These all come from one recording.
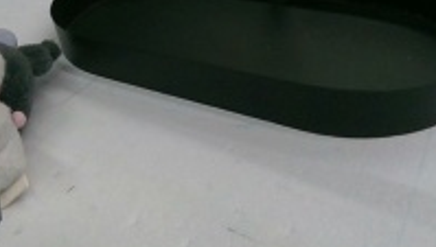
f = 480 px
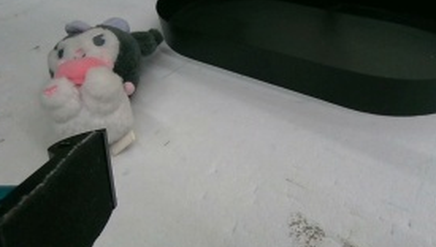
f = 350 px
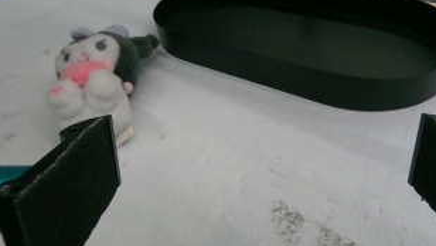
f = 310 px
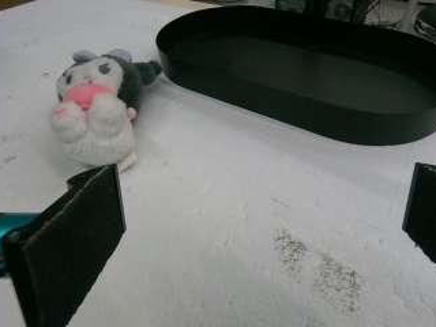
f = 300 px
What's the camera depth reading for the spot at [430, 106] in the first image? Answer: Somewhere near 24.3 centimetres.
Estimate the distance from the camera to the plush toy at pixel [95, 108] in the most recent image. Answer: 19.2 centimetres.
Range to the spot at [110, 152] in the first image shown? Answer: I'd say 25.5 centimetres.
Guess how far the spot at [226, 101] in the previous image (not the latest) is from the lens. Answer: Estimated at 25.0 centimetres.
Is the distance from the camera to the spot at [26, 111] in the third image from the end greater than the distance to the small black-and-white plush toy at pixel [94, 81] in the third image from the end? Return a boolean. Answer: True
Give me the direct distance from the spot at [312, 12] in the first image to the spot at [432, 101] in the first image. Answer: I'd say 14.2 centimetres.
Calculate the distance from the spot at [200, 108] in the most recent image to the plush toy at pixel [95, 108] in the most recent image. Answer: About 10.0 centimetres apart.
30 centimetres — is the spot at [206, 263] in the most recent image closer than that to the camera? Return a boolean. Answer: True
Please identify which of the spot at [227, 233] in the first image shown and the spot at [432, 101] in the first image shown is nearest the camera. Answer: That would be the spot at [227, 233] in the first image shown.
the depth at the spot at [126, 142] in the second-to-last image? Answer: 22.9 centimetres.
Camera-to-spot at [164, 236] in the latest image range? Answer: Somewhere near 17.6 centimetres.
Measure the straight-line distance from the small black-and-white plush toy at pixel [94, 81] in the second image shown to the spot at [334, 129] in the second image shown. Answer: My estimate is 15.2 centimetres.
